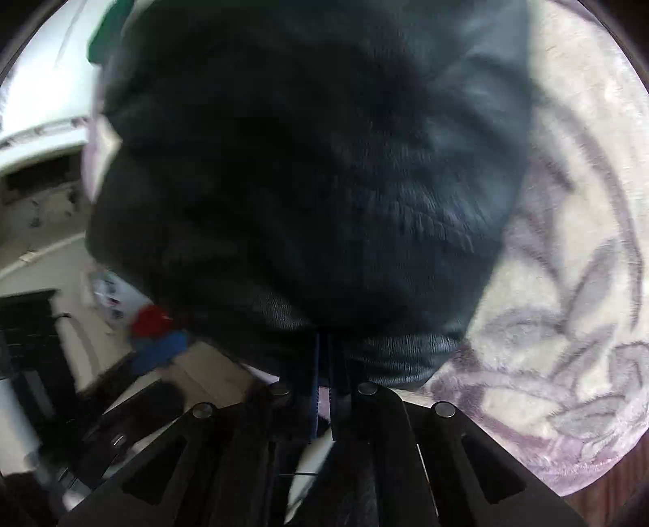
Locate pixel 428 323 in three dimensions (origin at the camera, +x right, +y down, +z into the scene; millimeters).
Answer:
(50, 25, 119)

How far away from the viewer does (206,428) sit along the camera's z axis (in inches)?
2.41

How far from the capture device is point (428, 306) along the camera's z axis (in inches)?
4.59

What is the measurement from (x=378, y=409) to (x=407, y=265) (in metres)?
0.068

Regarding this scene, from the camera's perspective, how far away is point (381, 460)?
0.164ft

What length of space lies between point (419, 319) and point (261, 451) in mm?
94

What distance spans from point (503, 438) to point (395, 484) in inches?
6.23

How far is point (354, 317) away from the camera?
124mm

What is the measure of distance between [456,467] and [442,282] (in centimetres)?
8.4

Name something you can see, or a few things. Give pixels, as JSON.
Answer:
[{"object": "blanket", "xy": [568, 304]}, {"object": "garment", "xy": [324, 182]}]

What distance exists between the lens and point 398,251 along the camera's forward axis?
11.3 cm

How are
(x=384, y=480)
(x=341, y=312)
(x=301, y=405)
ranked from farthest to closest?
(x=341, y=312) > (x=301, y=405) > (x=384, y=480)

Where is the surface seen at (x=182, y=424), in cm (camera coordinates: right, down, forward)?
(-4.7, 4.8, 6.1)

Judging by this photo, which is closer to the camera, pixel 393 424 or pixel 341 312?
pixel 393 424

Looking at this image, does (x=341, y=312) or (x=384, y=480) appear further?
(x=341, y=312)

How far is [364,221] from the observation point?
0.367ft

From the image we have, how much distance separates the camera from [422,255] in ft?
0.364

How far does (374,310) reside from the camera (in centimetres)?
12.2
